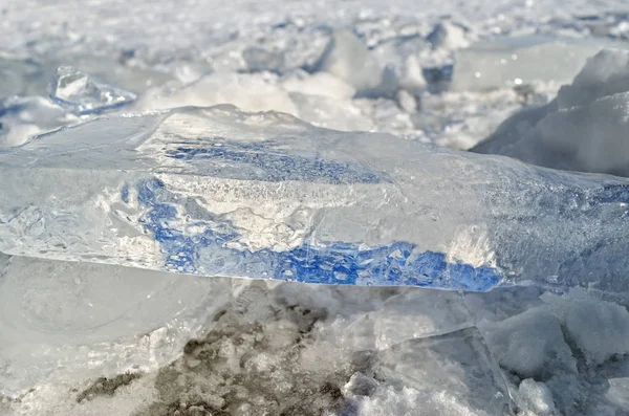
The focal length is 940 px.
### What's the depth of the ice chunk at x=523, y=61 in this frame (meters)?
2.39 m

